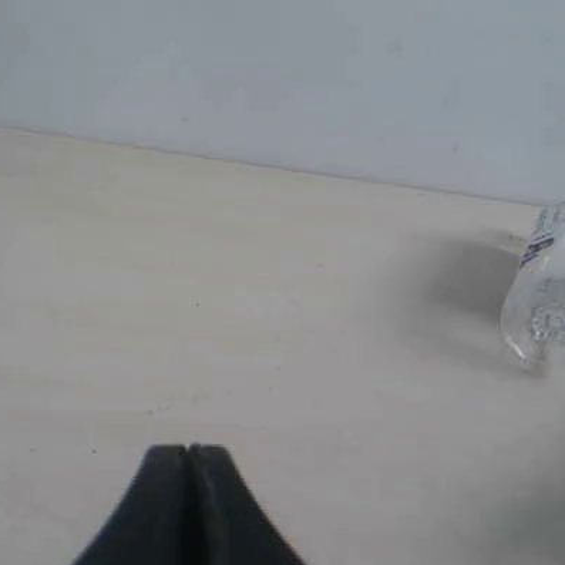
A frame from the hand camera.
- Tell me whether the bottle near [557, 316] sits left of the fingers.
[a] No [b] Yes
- [a]
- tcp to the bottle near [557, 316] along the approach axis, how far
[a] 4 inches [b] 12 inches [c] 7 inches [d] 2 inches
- [b]
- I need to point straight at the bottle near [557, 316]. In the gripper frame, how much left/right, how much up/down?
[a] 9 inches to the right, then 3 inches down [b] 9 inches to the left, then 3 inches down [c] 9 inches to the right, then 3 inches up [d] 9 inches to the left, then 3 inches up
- [a]
